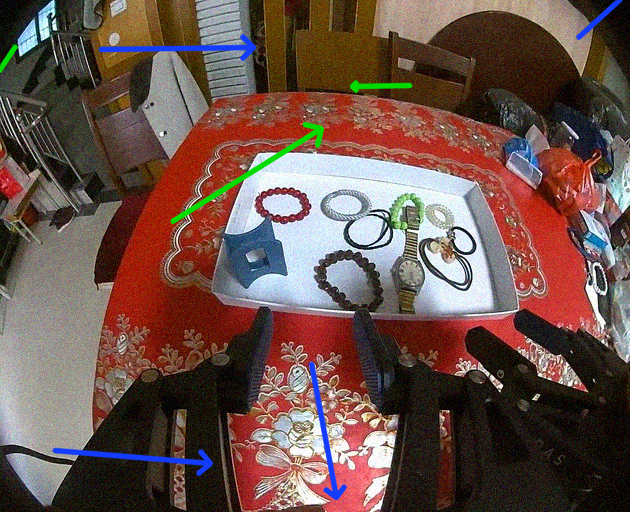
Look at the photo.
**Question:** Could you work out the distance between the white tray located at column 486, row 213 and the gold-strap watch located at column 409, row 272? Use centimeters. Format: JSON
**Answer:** {"value_cm": 17.0}

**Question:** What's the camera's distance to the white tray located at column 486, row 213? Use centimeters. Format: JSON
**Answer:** {"value_cm": 28.1}

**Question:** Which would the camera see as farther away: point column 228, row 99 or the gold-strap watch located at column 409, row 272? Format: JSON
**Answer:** {"value": "point column 228, row 99"}

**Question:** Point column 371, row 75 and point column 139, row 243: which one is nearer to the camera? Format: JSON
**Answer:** {"value": "point column 139, row 243"}

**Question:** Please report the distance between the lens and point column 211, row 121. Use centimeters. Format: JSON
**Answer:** {"value_cm": 43.1}

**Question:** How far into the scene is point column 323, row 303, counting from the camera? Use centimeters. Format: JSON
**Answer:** {"value_cm": 23.8}

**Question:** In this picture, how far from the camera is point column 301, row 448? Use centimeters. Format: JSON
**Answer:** {"value_cm": 16.9}

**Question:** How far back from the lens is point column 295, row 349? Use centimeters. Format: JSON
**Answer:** {"value_cm": 21.7}

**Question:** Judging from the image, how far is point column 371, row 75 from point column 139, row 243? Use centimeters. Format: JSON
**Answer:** {"value_cm": 96.9}

